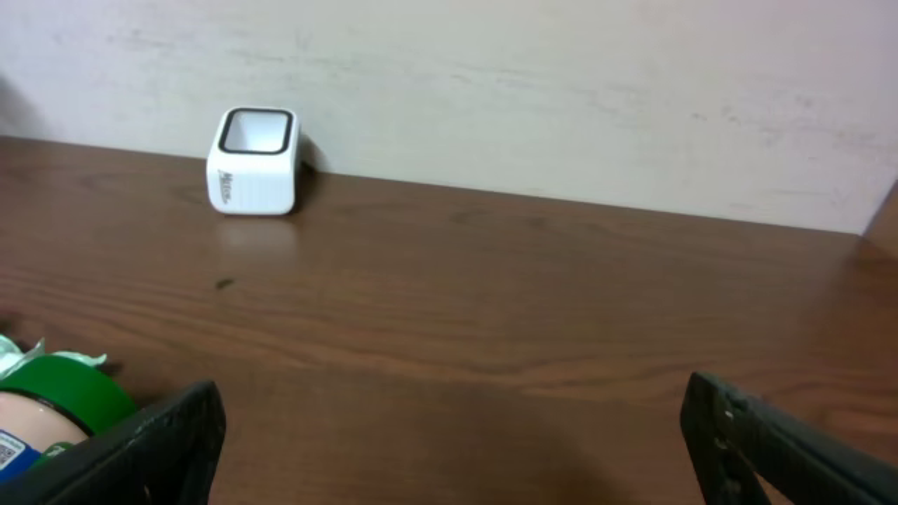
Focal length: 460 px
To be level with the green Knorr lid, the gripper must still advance 9.5 centimetres.
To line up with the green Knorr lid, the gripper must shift left.
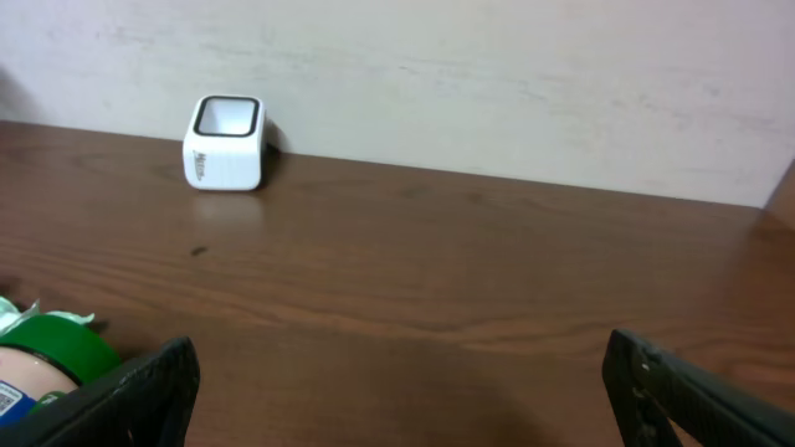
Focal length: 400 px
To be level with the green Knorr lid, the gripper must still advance 9.5 centimetres.
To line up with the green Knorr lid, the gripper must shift left.
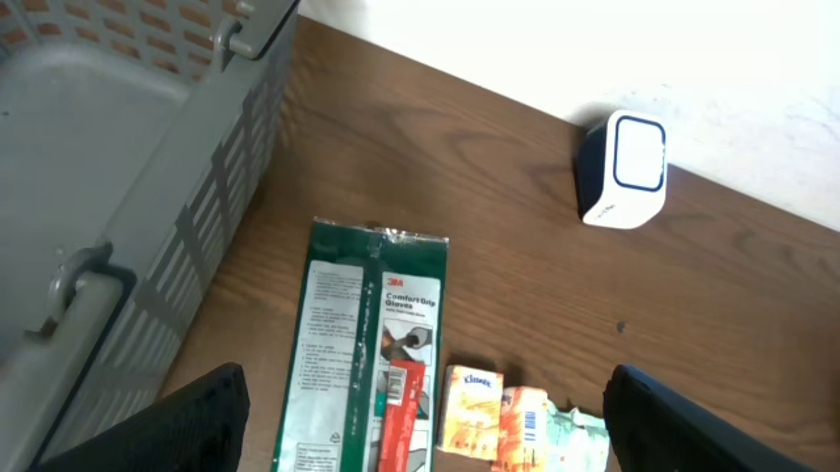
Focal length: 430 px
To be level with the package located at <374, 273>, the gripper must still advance 29.2 centimetres.
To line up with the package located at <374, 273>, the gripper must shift left.
